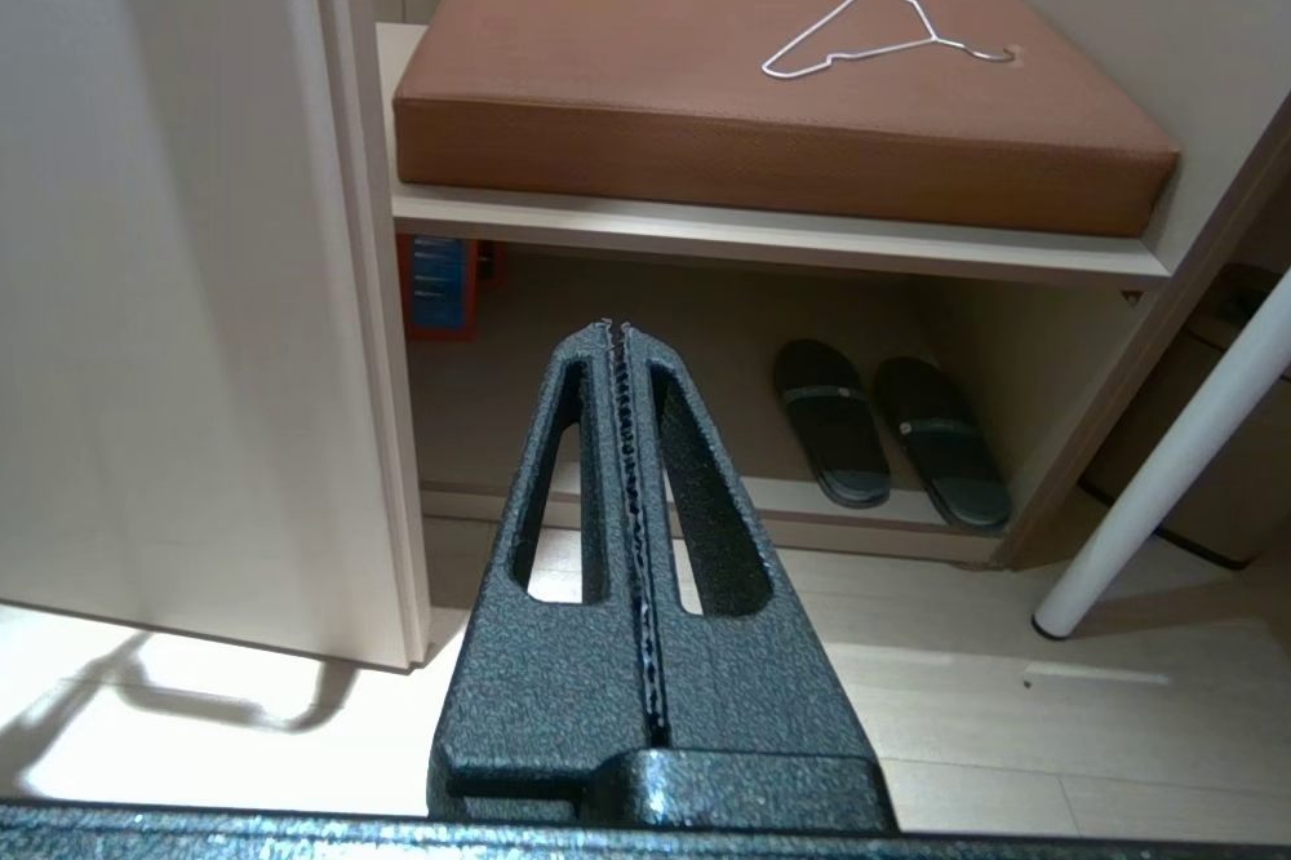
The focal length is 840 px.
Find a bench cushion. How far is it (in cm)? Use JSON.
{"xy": [733, 100], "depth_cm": 73.3}
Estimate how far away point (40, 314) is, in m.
0.62
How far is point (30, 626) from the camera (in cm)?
91.1
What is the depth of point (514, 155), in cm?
75.6
